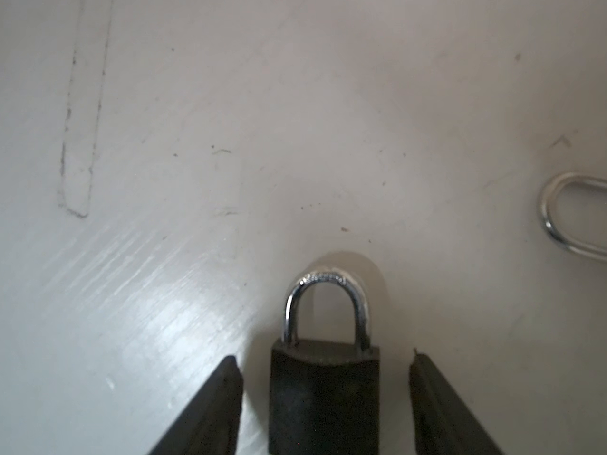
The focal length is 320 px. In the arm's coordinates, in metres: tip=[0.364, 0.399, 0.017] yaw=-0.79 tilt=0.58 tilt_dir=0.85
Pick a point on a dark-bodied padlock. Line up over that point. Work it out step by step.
Dark-bodied padlock: pixel (323, 393)
Where the gripper would land: (323, 373)
Error right in the picture ≈ 0.001 m
Error up in the picture ≈ -0.004 m
Picture right, in the arm's axes = (cos(yaw), sin(yaw)) = (cos(-0.79), sin(-0.79)) = (0.704, -0.710)
Picture up, in the arm's axes = (-sin(yaw), cos(yaw)) = (0.710, 0.704)
Move = error right · picture right + error up · picture up = 0.001 · (0.704, -0.710) + (-0.004) · (0.710, 0.704) = (-0.002, -0.004) m
Goal = tip + move = (0.364, 0.399) + (-0.002, -0.004) = (0.362, 0.395) m
Length of the move = √((-0.002)² + (-0.004)²) = 0.004 m
Lined up already (within 0.02 m)? 0.004 < 0.02, so yes
